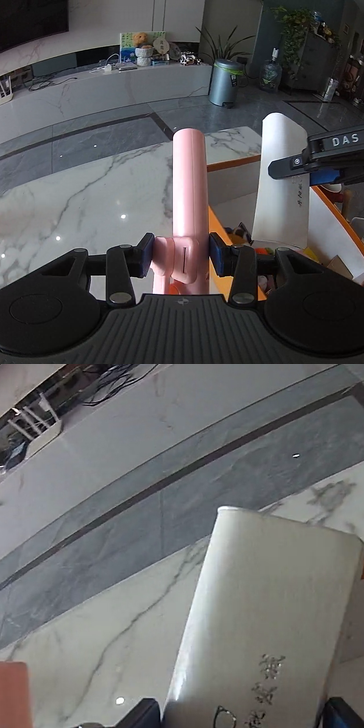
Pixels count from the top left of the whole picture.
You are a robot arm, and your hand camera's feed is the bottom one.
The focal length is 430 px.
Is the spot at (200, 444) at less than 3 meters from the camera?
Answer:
yep
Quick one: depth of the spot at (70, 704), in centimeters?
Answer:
49.8 centimeters
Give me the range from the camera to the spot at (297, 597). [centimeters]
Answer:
11.3 centimeters
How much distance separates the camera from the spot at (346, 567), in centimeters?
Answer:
11.1 centimeters
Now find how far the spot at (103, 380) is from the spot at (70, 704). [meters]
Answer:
1.609 meters
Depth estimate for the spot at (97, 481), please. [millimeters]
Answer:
1817 millimeters
